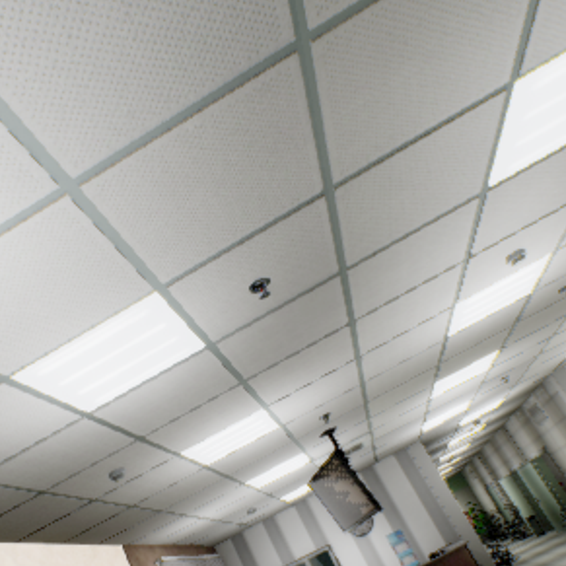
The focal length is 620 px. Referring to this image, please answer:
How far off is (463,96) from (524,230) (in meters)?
2.31

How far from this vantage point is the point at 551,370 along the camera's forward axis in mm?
13148

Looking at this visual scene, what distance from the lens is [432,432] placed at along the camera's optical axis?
43.2 ft

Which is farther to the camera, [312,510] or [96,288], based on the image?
[312,510]

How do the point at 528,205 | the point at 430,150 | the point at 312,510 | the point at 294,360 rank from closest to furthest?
the point at 430,150
the point at 528,205
the point at 294,360
the point at 312,510

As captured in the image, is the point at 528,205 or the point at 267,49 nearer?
the point at 267,49

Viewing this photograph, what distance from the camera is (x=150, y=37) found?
2073 millimetres

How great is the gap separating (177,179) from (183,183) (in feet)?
0.14

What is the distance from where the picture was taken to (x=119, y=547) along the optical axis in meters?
8.27

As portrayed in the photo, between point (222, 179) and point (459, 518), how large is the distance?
38.5 ft

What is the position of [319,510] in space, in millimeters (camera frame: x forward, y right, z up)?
(13047, 787, -4942)

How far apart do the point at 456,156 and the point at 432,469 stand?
34.8ft

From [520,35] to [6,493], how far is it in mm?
4489

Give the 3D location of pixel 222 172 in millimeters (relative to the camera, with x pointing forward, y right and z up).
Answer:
(2785, -275, 459)

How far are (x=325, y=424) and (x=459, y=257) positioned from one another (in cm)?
351

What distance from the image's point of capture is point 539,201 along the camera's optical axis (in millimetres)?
4923

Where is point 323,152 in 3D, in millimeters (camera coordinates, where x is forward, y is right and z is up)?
(3079, 169, 579)

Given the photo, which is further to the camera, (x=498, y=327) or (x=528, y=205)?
(x=498, y=327)

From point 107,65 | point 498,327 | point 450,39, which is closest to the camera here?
point 107,65

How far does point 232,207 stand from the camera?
3.03 meters

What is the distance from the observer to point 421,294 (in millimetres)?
5396

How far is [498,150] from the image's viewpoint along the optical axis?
3.93 m

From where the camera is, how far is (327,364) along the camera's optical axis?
5788 mm
